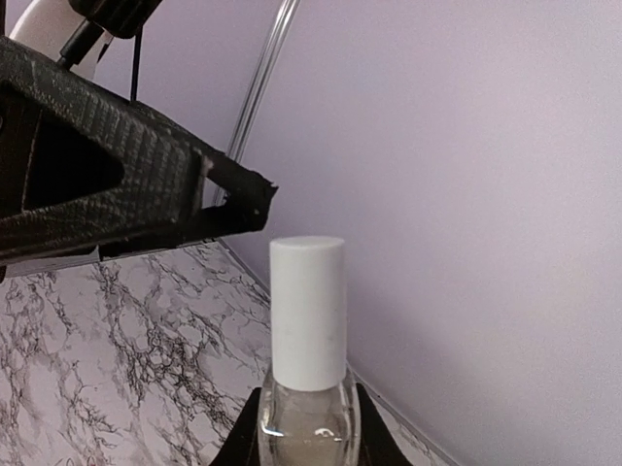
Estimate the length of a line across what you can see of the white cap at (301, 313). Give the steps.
Real size: about 1.5 cm
Endpoints: (271, 314), (345, 313)
Size in pixels = sqrt((345 - 271)^2 + (314 - 313)^2) = 74 px
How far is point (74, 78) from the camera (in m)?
0.061
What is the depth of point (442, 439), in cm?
57.5
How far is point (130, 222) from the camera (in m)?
0.063
